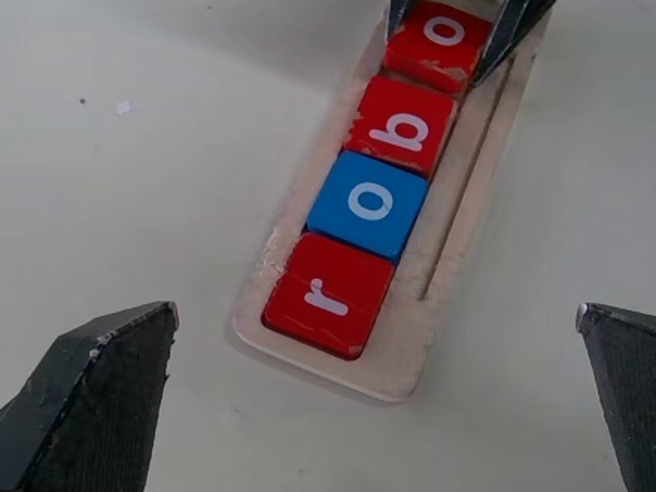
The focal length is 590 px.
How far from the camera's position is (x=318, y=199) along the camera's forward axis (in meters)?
0.190

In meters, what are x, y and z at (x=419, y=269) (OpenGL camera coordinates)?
(0.028, -0.007, -0.184)

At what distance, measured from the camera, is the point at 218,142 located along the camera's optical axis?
210mm

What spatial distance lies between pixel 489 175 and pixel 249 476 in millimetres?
123

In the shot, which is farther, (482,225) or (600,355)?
(482,225)

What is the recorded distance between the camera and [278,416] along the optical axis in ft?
0.559

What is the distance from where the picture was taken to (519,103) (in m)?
0.212

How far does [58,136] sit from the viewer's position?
212 mm

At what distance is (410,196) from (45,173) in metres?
0.126

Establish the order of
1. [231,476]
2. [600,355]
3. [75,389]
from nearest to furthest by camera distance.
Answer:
[75,389], [600,355], [231,476]

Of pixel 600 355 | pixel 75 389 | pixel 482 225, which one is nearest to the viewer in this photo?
pixel 75 389

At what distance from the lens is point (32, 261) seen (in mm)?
192

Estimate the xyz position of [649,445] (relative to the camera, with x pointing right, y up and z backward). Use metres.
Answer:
(0.044, -0.028, -0.079)

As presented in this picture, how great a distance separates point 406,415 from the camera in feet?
0.555

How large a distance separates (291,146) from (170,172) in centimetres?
4.3

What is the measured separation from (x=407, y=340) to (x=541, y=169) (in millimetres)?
79

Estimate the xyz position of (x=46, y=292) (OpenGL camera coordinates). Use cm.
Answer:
(-9.0, -1.5, -18.7)

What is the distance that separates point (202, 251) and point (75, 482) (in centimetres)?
13.2

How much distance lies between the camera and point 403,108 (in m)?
0.203

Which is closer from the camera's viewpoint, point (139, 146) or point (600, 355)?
point (600, 355)

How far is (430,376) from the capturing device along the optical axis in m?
0.174

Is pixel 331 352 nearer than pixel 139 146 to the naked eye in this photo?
Yes

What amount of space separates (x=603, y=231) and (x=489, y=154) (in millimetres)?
45
